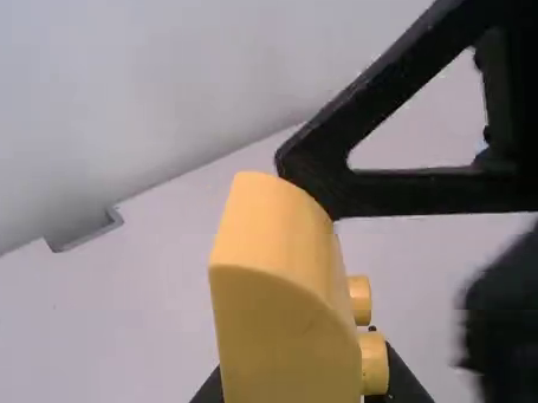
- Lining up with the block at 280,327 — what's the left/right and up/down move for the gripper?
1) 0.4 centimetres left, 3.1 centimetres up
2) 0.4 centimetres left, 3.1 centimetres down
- 1)
